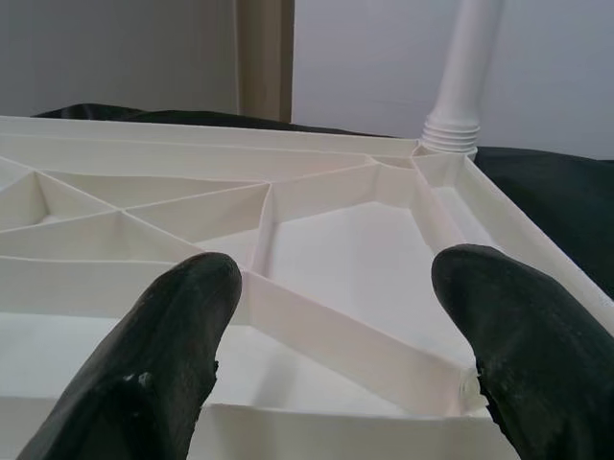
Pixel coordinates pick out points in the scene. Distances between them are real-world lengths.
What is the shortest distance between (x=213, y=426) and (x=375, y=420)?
0.121ft

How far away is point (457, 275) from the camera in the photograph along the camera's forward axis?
87 millimetres

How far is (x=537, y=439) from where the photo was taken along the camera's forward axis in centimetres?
6.6

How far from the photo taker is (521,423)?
6.9 cm

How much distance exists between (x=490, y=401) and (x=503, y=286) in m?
0.023

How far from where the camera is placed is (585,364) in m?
0.057

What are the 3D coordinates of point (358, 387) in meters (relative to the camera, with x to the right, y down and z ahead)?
(0.015, 0.048, 0.115)

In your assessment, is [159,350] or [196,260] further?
[196,260]

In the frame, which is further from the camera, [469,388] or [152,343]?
[469,388]

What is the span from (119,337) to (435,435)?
0.186 feet

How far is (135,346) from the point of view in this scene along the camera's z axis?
0.060 metres

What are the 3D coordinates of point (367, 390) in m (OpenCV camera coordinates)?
(0.018, 0.048, 0.114)

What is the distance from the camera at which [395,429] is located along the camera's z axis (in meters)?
0.083

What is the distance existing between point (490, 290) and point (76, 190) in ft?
0.600

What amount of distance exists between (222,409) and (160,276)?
0.116 ft

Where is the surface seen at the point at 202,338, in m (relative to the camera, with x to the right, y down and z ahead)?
(-0.020, 0.022, 0.074)

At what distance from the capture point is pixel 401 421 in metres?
0.085

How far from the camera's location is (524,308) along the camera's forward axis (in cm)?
6.9

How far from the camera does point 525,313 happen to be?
0.223 feet
